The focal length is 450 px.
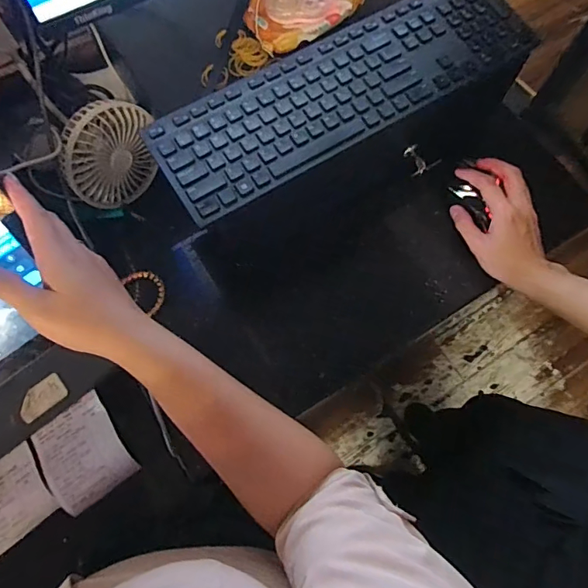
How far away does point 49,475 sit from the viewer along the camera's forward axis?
0.464 metres

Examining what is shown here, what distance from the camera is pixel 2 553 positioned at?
1.471 feet

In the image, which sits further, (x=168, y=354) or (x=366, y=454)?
(x=366, y=454)

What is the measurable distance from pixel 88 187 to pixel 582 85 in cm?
153.1

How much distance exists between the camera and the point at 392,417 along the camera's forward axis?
1333 millimetres

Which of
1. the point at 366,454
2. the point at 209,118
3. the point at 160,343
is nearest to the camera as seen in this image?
the point at 160,343

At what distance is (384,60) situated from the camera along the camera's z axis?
19.06 inches

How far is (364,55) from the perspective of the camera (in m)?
0.485

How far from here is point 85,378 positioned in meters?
0.505

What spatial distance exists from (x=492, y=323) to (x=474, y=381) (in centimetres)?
19.6

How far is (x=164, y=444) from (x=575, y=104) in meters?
1.587

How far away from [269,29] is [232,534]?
1.763ft

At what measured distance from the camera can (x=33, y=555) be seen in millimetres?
454

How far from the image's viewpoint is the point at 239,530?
45.3cm

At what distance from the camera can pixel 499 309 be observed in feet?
4.676

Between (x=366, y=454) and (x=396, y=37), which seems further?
(x=366, y=454)

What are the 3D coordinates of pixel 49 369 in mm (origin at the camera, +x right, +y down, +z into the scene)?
(-268, 83, 496)

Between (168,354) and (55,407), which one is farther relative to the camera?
(55,407)

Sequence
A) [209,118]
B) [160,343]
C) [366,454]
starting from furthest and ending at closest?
1. [366,454]
2. [209,118]
3. [160,343]

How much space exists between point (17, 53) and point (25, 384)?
35.3cm

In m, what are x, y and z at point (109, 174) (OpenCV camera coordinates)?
(-0.213, -0.139, 0.524)

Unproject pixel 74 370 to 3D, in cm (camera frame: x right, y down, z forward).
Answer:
(-24.3, 8.5, 50.3)

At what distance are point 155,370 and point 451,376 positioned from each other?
1206 mm
